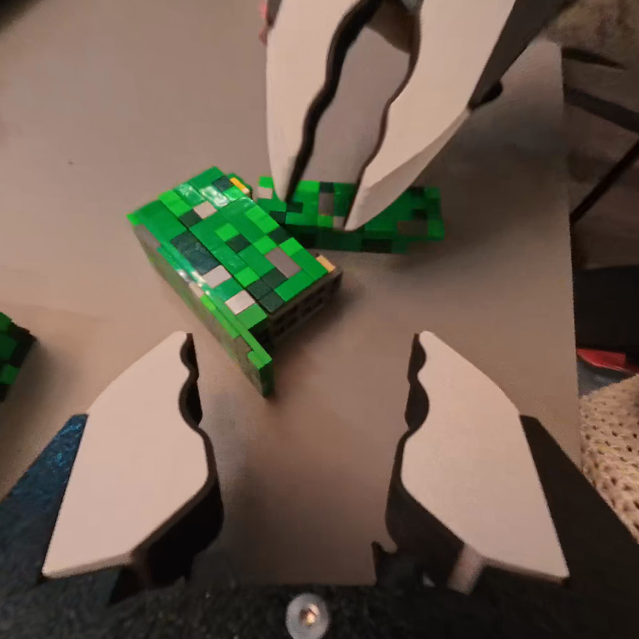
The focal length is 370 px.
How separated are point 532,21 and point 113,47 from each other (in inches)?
11.38

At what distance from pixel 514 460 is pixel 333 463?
8.8 centimetres

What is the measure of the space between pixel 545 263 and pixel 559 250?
0.045 ft

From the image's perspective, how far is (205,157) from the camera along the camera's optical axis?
238mm

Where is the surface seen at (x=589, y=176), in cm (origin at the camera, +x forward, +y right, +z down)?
(136.7, 90.7, -46.4)

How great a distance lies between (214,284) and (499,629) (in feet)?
0.451

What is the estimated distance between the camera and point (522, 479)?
7.2cm

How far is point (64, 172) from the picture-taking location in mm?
224

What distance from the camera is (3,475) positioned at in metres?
0.139

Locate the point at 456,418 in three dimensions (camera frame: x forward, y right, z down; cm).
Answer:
(8.7, 3.2, 2.4)

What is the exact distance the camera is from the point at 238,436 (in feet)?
0.505

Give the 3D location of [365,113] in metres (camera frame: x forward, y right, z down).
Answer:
(0.268, 0.030, -0.134)

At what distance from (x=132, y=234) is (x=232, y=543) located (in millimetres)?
164

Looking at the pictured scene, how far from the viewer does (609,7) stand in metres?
0.193

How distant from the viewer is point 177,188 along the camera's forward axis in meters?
0.177

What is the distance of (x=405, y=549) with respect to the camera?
72 mm

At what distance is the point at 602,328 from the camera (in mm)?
330
